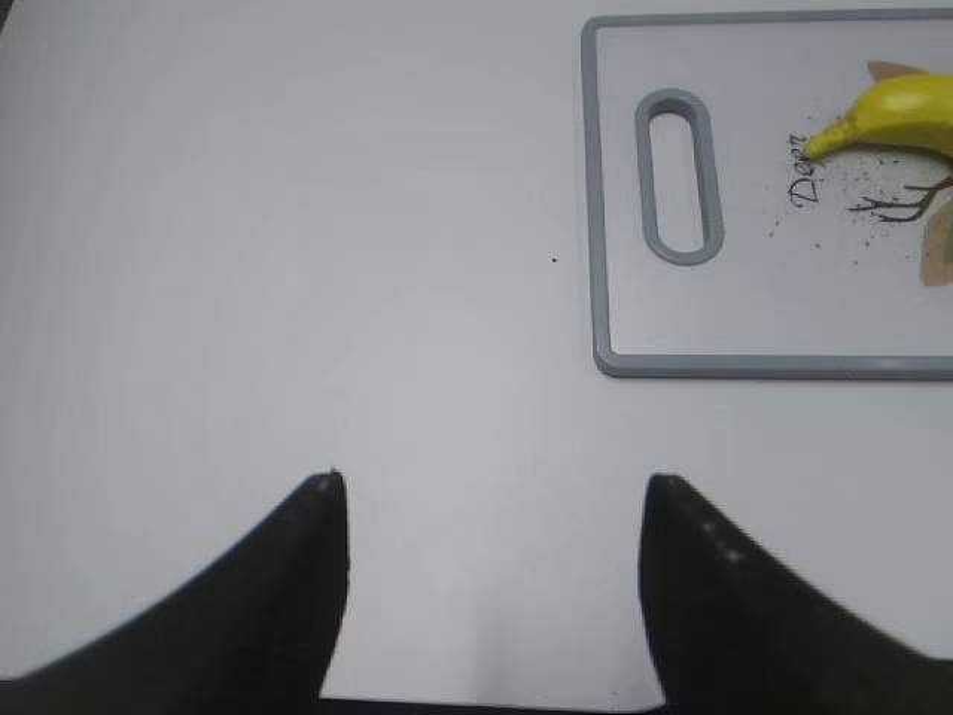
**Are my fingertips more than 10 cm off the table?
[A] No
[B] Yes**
B

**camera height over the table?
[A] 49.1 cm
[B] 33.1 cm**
B

